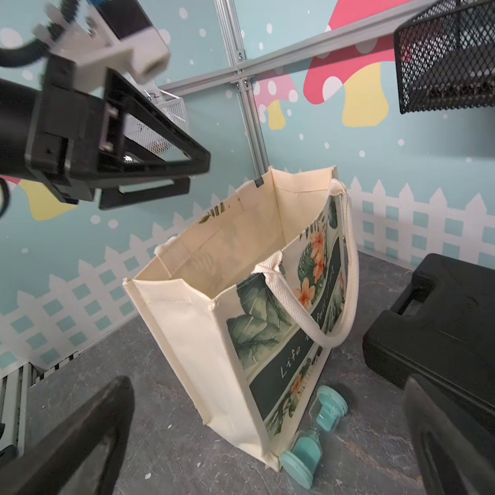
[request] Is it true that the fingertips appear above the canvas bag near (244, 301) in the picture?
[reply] no
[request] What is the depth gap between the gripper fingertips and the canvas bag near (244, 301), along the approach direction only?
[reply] 15.1 centimeters
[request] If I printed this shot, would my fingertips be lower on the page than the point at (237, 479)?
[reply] no
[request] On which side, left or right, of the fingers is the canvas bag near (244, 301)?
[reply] left
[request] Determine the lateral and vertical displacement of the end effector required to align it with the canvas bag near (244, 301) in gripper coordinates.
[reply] left: 2.6 centimeters, down: 8.1 centimeters
